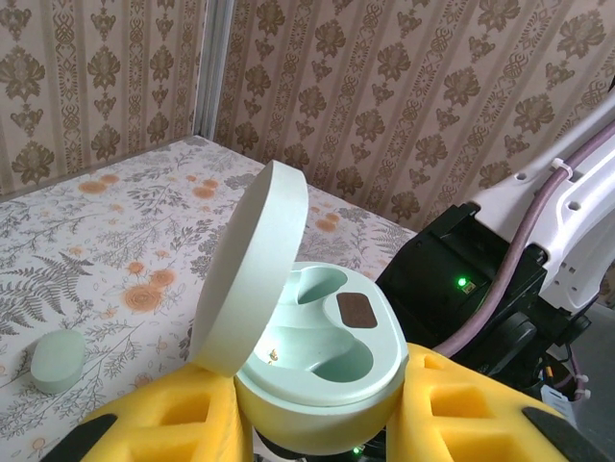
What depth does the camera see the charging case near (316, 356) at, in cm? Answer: 8.2
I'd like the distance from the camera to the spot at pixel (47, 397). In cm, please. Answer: 34.0
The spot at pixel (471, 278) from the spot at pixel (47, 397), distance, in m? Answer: 0.378
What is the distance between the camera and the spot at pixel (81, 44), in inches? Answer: 22.9
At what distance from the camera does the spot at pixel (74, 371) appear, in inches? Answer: 13.5
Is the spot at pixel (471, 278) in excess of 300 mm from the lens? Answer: No
